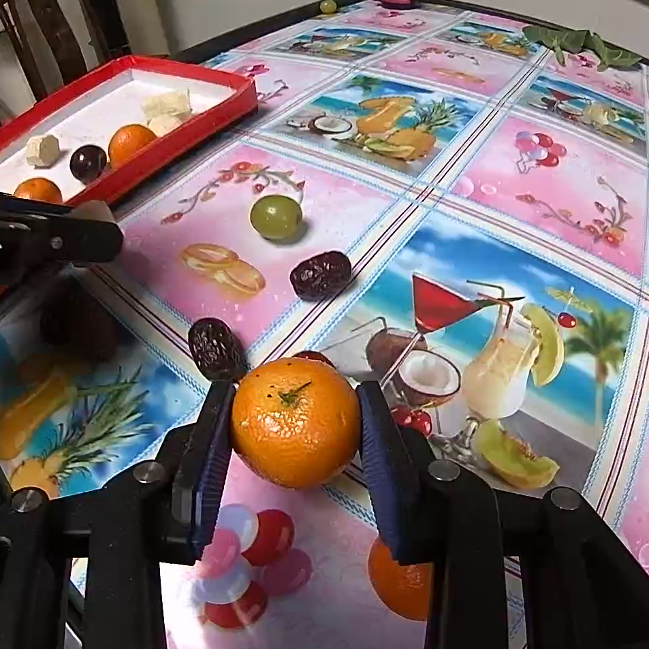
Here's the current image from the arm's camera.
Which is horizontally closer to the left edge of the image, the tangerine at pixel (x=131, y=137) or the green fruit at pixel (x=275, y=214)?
the tangerine
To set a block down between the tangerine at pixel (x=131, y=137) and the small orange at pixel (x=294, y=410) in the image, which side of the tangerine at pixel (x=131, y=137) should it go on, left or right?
right
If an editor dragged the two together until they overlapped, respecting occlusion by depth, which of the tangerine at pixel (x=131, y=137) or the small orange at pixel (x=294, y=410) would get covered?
the tangerine
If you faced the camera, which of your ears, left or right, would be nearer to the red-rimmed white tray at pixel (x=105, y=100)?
right
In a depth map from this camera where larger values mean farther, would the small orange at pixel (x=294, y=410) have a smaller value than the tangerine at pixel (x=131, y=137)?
yes
